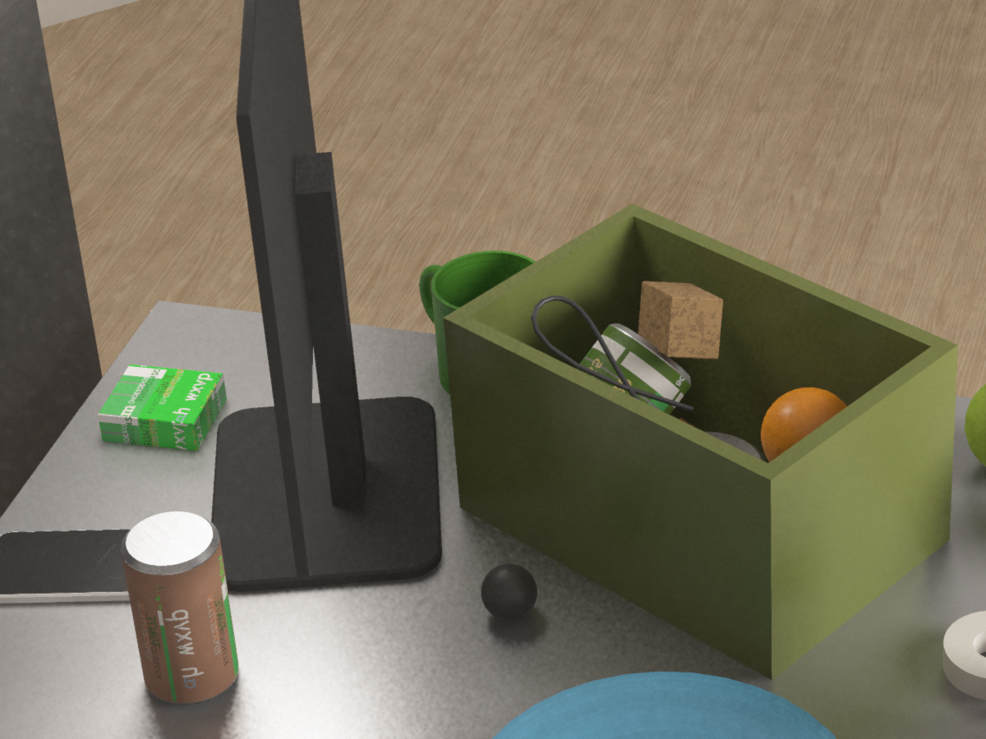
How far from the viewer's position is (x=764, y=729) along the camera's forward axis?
5.831ft

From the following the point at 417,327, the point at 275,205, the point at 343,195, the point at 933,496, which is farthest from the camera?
the point at 343,195

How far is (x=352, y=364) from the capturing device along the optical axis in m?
1.975

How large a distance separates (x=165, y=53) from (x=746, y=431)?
2.801 metres

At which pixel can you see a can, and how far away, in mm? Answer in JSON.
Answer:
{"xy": [180, 607], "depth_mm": 1799}

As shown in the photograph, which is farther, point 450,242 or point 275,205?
point 450,242

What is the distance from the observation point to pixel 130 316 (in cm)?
398.6

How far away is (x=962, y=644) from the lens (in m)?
1.825

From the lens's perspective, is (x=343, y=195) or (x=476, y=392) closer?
(x=476, y=392)

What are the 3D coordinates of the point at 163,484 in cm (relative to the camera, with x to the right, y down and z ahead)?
(-25.2, 8.8, 206.3)

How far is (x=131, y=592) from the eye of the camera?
1.812 meters

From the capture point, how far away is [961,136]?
426.7 centimetres

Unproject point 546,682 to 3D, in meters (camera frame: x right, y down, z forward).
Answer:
(0.037, 0.214, 1.848)

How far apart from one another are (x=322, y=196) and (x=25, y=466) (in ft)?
1.658

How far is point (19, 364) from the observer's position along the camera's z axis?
7.232 feet

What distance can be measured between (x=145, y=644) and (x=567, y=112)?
2677 mm

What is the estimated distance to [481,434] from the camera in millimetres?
1952

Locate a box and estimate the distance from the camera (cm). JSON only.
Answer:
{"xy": [680, 319], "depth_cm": 190.5}

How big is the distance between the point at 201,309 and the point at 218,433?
7.73 inches
